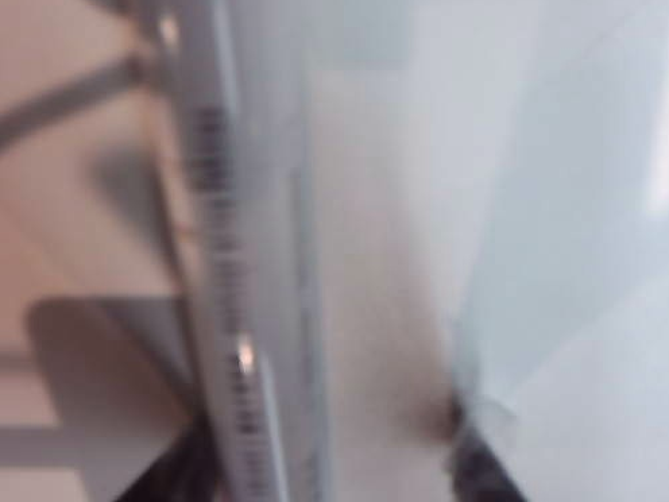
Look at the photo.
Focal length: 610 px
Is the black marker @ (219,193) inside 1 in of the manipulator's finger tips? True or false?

false

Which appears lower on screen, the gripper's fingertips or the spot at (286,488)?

the spot at (286,488)

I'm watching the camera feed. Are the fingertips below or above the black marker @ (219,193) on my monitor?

below

